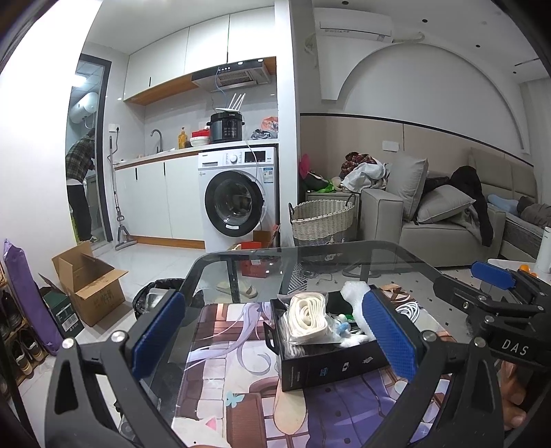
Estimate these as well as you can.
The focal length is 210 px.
Input: Checking: how far is the black cardboard box seen at (331, 365) from the grey sofa seen at (439, 244)?
Output: About 1.44 metres.
Input: In three-dimensional space, how far apart are the wicker basket seen at (324, 221) and the purple illustrated mat seen at (234, 348)?
Output: My estimate is 1.02 metres.
Input: What's the spatial distance between the spot at pixel (428, 256) and the spot at pixel (289, 141)?
Output: About 1.28 metres.
Input: How far into the scene is the washing machine seen at (238, 200), counting from the camera?
Output: Roughly 1.57 metres.
Input: The wicker basket seen at (324, 221) closer than the purple illustrated mat seen at (234, 348)?
Output: No.
